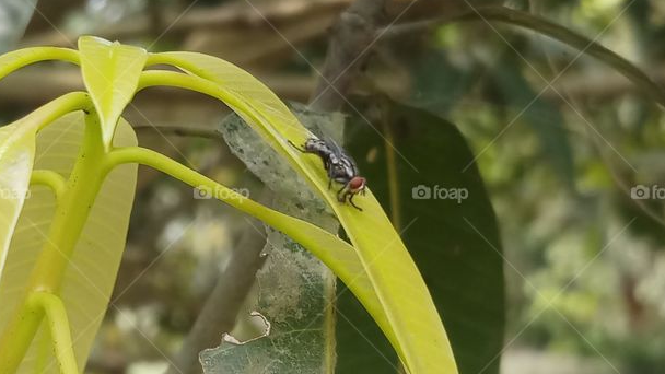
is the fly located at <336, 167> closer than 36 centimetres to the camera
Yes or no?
Yes
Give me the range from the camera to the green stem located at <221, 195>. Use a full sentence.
The camera sees the green stem located at <221, 195> at a depth of 17.1 centimetres.
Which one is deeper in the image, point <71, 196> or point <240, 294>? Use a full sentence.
Measured from the camera, the farther of point <240, 294> and point <71, 196> is point <240, 294>.
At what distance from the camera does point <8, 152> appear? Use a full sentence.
Measured from the camera, point <8, 152> is 15.6 centimetres away.
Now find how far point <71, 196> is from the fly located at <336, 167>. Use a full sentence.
Measured in 3D, the distance from the fly located at <336, 167> to point <71, 196> is 2.8 centimetres.
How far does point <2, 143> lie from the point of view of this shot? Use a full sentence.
Looking through the camera, point <2, 143> is about 15.8 centimetres away.
